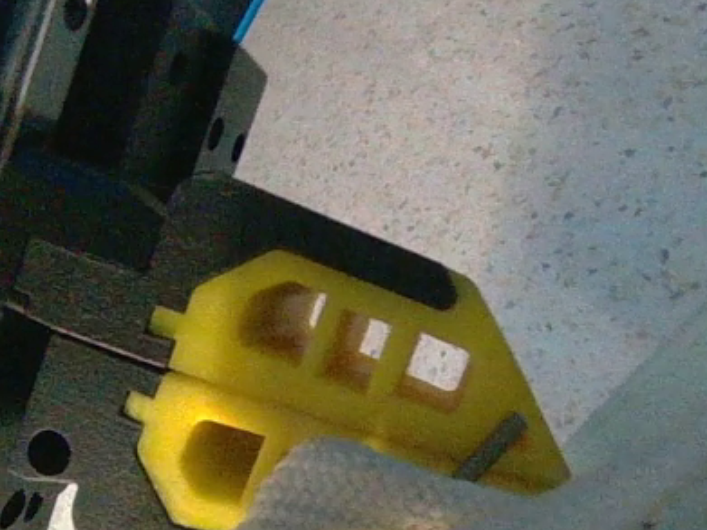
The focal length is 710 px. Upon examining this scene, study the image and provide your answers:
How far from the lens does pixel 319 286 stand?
9.3 centimetres

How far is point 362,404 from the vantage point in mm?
96

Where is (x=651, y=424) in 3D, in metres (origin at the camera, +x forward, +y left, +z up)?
(0.110, -0.047, -0.025)

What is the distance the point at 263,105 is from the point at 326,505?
38.3cm

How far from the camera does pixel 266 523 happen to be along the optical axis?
8.3 centimetres

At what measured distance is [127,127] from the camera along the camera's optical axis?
0.356ft

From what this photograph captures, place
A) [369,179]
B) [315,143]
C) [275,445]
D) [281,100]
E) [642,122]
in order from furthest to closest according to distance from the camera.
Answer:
[281,100], [315,143], [369,179], [642,122], [275,445]

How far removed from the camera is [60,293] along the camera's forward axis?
0.088 metres

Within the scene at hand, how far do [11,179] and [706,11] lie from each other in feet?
0.611

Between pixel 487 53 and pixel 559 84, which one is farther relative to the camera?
pixel 487 53

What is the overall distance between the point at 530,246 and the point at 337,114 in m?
0.165

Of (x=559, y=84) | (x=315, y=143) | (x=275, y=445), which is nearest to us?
(x=275, y=445)

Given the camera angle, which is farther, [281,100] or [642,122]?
[281,100]

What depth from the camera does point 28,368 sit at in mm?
97

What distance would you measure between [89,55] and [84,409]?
53mm

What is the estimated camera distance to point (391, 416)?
0.097 meters

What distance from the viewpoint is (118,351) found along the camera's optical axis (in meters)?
0.090

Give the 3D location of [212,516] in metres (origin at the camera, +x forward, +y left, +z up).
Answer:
(0.093, 0.019, -0.034)

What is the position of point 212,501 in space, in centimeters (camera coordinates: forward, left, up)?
(9.3, 1.9, -3.2)

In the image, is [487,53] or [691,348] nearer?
[691,348]

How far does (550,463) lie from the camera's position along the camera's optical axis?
101mm

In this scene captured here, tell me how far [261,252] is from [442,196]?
177 millimetres

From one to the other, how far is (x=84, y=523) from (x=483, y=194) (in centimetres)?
18.1
